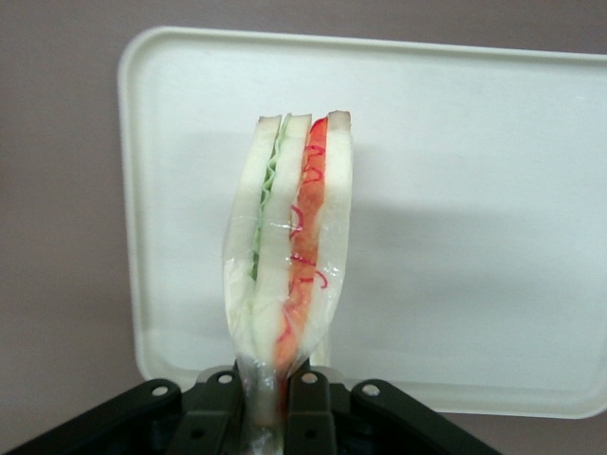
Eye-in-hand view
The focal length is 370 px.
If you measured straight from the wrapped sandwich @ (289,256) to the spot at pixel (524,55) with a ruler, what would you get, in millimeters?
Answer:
212 mm
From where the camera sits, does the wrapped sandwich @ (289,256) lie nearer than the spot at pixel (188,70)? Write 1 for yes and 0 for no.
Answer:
1
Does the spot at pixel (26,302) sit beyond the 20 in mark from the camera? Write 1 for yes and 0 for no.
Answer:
0
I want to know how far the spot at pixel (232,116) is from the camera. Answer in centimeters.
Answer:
24.6 cm
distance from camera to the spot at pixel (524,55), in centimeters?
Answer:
23.3 cm
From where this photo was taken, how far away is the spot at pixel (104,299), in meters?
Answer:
0.283 m
